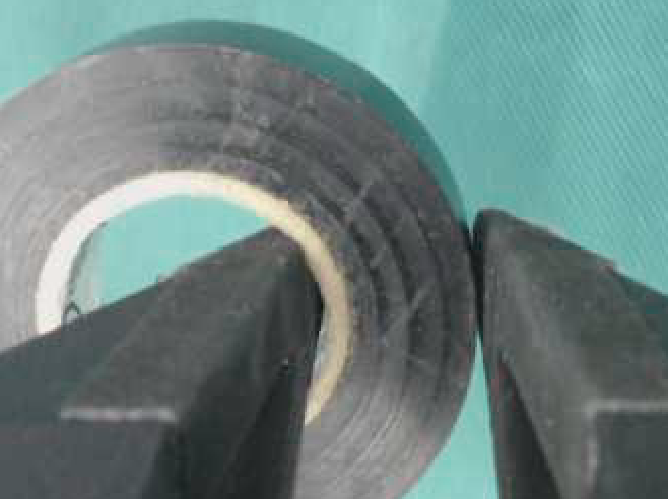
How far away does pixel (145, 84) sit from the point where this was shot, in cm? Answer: Pixel (145, 84) sits about 13 cm away.
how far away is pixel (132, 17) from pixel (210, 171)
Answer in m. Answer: approx 0.10 m
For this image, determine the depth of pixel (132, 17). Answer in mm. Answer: Estimated at 225 mm.
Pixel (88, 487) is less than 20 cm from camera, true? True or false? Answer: true
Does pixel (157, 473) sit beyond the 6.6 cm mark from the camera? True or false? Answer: true
